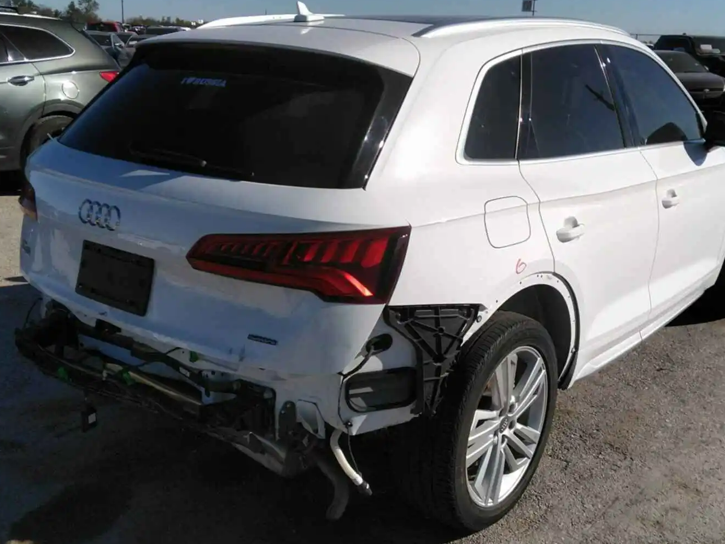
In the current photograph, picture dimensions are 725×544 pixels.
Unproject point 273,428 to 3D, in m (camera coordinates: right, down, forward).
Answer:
(-0.28, 0.50, 2.57)

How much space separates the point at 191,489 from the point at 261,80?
1684mm

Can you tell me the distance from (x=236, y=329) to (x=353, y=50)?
1.07 metres

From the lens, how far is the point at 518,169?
120 inches

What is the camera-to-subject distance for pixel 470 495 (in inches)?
114

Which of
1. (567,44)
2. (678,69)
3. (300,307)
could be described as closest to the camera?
(300,307)

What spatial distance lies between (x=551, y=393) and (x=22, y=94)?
21.8 feet

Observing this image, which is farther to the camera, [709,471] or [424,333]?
[709,471]

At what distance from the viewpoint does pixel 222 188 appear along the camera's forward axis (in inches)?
102

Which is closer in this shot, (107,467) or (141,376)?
(141,376)

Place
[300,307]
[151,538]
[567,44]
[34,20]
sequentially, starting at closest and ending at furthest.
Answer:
[300,307] < [151,538] < [567,44] < [34,20]

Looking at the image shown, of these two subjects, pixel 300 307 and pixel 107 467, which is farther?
pixel 107 467

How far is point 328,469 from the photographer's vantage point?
2.67 m

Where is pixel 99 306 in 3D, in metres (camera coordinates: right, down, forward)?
(-0.92, 0.12, 2.85)

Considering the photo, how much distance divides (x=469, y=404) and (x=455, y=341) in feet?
0.80

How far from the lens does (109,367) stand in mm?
2848

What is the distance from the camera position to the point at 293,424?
8.33 feet

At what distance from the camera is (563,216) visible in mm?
3127

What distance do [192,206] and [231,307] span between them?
1.15 feet

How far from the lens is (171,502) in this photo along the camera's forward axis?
3250 mm

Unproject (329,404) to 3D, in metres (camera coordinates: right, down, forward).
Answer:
(-0.10, 0.41, 2.48)

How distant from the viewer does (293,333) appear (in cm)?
241

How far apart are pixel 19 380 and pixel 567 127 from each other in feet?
9.87
